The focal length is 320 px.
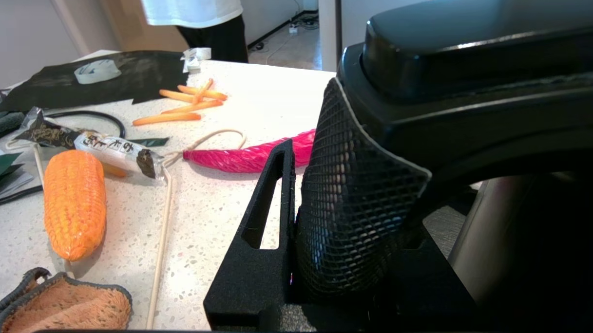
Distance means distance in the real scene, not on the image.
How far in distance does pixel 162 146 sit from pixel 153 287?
197 mm

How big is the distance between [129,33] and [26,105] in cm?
140.0

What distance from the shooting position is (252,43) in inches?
89.24

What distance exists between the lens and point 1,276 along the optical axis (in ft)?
0.80

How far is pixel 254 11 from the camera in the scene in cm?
218.0

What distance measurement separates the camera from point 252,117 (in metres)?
0.42

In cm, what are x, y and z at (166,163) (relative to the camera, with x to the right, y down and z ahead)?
(-14.2, -0.4, 34.3)

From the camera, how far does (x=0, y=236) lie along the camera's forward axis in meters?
0.28

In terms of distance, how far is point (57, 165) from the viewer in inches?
11.73

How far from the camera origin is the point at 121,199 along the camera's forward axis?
31.2 cm

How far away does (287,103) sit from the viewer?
439 mm

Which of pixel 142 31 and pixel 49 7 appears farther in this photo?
pixel 142 31

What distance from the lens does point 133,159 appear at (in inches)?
12.44

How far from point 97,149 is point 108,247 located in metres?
0.12

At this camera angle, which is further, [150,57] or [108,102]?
[150,57]

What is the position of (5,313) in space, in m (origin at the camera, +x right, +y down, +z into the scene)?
(-0.172, 0.087, 0.184)

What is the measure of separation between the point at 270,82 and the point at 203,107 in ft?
0.38

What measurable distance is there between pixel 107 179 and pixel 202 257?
16.1cm

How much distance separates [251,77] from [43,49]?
1.39 meters

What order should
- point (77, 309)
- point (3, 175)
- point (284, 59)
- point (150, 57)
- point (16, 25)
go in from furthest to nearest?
point (284, 59) > point (16, 25) > point (150, 57) > point (3, 175) > point (77, 309)

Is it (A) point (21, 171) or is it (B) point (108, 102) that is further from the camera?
(B) point (108, 102)

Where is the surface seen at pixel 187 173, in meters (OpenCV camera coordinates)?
(-0.115, 0.007, 0.333)

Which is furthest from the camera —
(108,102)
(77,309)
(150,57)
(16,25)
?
(16,25)
